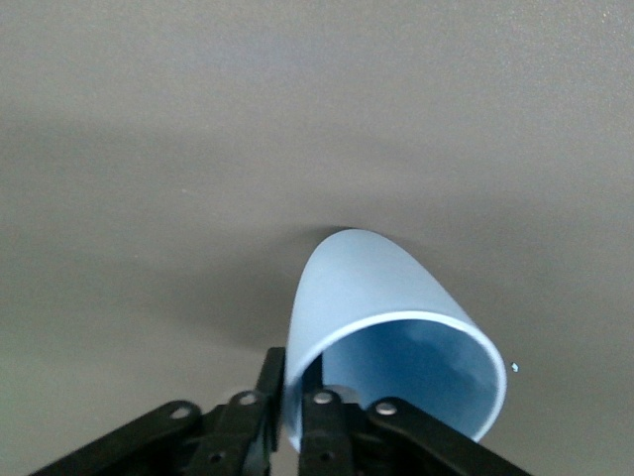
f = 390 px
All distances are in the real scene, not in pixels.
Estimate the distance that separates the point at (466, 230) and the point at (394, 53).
10.5 cm
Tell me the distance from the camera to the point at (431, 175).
21.2 cm
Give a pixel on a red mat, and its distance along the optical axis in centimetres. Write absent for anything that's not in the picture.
absent
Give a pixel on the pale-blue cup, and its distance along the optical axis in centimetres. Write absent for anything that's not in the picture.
(381, 317), 12.3 cm
